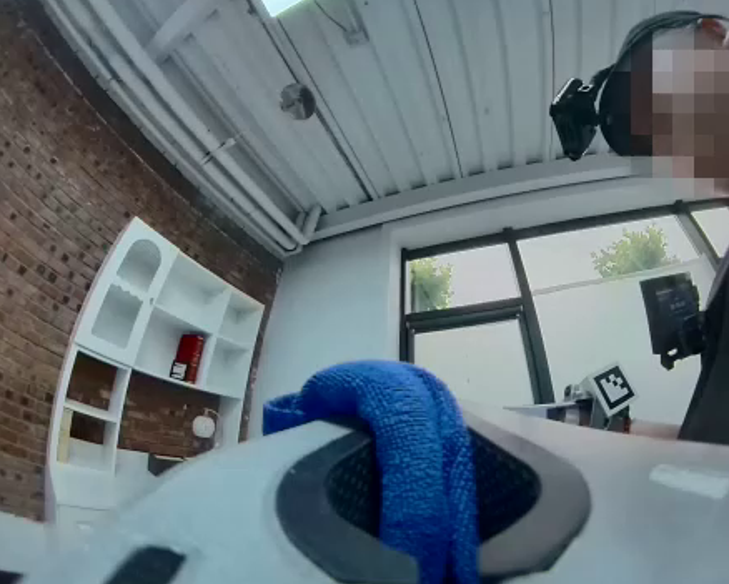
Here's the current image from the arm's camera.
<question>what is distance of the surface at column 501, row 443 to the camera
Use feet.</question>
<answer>about 0.2ft</answer>
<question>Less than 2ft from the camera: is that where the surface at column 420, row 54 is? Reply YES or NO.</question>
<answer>NO</answer>
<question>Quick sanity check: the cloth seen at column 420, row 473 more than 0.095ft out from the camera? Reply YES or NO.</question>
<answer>YES</answer>
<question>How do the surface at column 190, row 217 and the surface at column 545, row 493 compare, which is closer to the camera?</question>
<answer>the surface at column 545, row 493</answer>
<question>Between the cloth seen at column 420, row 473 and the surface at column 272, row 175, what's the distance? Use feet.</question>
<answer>about 7.8ft</answer>
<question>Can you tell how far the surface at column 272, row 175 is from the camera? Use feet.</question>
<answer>about 6.7ft</answer>
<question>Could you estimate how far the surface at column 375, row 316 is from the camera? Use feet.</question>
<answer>about 5.7ft</answer>
